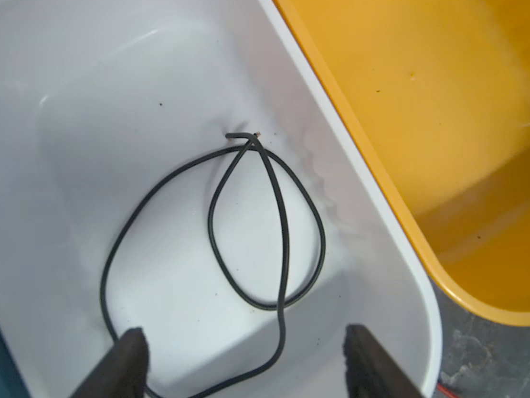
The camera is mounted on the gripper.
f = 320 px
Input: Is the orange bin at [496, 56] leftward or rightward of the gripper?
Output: right
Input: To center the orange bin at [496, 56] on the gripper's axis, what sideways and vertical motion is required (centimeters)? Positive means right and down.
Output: (17.7, -5.1)
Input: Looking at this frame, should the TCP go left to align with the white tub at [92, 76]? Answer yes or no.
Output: Yes.
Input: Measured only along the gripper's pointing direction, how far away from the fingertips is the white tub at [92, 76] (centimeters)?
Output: 14.5
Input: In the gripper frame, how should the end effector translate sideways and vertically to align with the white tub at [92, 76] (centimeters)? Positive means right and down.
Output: (-9.1, -4.3)
